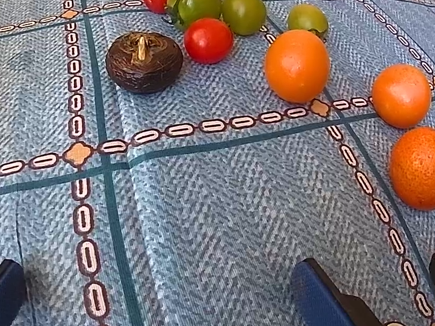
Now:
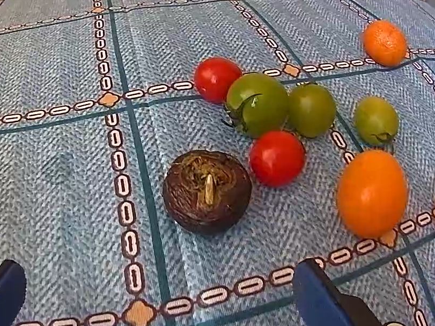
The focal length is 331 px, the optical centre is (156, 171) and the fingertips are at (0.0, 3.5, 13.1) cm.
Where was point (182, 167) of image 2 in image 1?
[121, 40]
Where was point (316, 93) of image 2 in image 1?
out of view
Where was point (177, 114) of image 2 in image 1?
[126, 20]
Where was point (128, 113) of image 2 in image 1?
[85, 21]
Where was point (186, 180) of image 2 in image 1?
[124, 45]
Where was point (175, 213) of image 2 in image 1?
[113, 71]
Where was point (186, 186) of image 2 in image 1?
[123, 49]
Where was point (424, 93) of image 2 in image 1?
[364, 17]
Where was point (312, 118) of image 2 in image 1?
[244, 19]
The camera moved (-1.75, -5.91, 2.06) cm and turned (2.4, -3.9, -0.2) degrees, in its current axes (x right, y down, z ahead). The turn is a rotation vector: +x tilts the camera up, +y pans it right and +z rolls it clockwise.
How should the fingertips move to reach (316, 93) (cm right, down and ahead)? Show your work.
Match in image 1: out of view, so can't triangulate
Depth by eye ≈ 15.9 cm
Right of the camera ≈ 8.6 cm
Down from the camera ≈ -4.2 cm
Offset = (right, down, depth) - fingertips = (8.6, -4.2, 15.9) - (0.0, 3.5, 13.1) = (8.6, -7.7, 2.8) cm
Would closing now pinch that exact spot? no
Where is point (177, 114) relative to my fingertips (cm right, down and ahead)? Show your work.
Match in image 1: (126, 20)
Lens distortion: too large to triangulate
Depth by eye ≈ 18.8 cm
Right of the camera = (x - centre x) × depth / focal length = (177 - 156) × 18.8 / 331 = 1.2 cm
Down from the camera = (y - centre y) × depth / focal length = (114 - 171) × 18.8 / 331 = -3.2 cm
Offset = (right, down, depth) - fingertips = (1.2, -3.2, 18.8) - (0.0, 3.5, 13.1) = (1.2, -6.7, 5.7) cm
Would closing now pinch that exact spot? no
